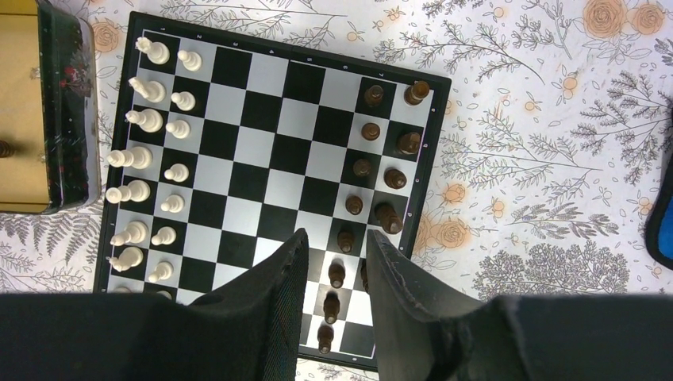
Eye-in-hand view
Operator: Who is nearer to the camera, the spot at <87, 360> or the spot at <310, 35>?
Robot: spot at <87, 360>
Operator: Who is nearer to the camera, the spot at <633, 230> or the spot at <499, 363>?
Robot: spot at <499, 363>
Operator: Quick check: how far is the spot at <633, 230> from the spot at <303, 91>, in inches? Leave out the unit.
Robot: 13.5
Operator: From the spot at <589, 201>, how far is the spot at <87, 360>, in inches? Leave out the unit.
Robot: 15.6
